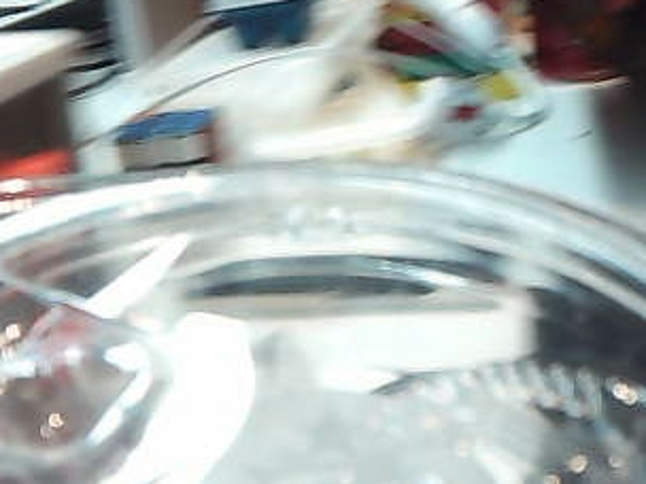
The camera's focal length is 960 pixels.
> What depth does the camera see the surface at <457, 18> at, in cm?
Roughly 75.2 cm from the viewpoint.
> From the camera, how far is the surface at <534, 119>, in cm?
It's about 69.3 cm away.
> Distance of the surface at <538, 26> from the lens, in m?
Somewhere near 0.788 m.
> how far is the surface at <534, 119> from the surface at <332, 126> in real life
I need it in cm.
Roughly 16.3 cm.
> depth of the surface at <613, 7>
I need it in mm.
Estimated at 771 mm.
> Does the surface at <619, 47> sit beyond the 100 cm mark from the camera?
no
